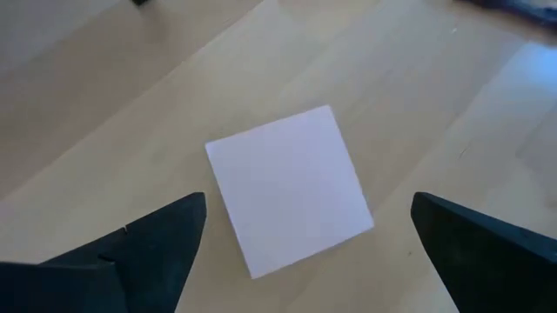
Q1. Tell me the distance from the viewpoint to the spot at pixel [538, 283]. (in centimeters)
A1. 5.7cm from the camera.

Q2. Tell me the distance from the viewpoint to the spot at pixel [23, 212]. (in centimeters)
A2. 13.4cm from the camera.

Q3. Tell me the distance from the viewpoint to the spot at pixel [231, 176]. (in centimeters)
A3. 15.4cm from the camera.

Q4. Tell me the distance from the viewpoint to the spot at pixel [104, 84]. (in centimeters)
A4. 14.8cm from the camera.

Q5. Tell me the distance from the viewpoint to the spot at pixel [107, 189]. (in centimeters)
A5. 14.2cm from the camera.

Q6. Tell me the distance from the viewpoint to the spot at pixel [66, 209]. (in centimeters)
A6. 13.7cm from the camera.

